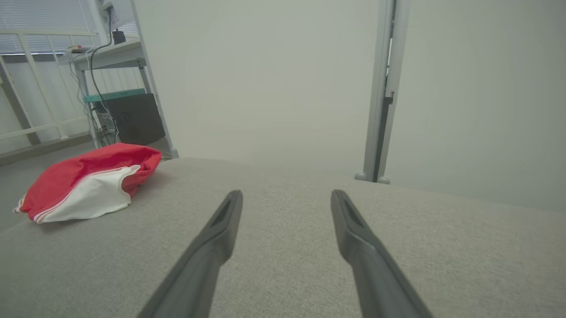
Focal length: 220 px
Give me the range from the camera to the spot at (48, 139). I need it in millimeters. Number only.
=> 1919
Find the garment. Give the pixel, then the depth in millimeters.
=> (89, 183), 342 millimetres
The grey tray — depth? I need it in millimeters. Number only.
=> No grey tray visible
